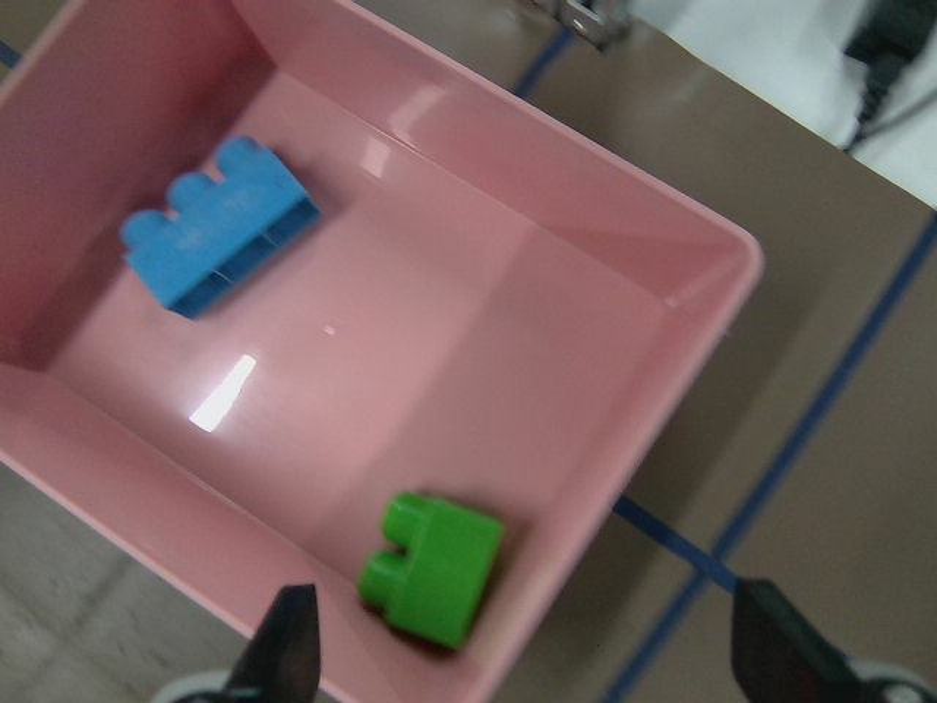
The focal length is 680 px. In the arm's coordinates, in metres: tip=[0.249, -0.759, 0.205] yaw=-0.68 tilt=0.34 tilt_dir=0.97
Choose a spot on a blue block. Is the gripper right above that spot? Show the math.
Blue block: at (191, 255)
Spot straight below the gripper: (509, 550)
Gap right in the picture: about -0.158 m
Gap up in the picture: about 0.151 m
Picture right, in the arm's axes = (cos(yaw), sin(yaw)) = (cos(-0.68), sin(-0.68)) = (0.778, -0.629)
Picture up, in the arm's axes = (-sin(yaw), cos(yaw)) = (0.629, 0.778)
Move = gap right * picture right + gap up * picture up = -0.158 * (0.778, -0.629) + 0.151 * (0.629, 0.778) = (-0.028, 0.217) m
New position = tip + move = (0.249, -0.759) + (-0.028, 0.217) = (0.221, -0.542) m
Distance to move = sqrt((-0.028)^2 + 0.217^2) = 0.219 m
Lined up (within 0.02 m)? 0.219 >= 0.02, so no
